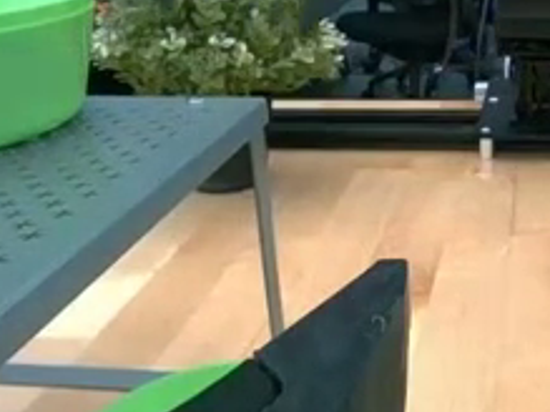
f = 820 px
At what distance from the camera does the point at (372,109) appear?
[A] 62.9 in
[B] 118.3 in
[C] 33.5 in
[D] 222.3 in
C
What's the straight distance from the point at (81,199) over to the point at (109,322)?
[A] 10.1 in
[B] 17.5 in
A
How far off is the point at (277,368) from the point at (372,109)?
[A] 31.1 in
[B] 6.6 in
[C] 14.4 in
A
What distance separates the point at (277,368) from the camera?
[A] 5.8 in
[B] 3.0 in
B
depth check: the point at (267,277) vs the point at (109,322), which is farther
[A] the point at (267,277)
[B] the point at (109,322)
B
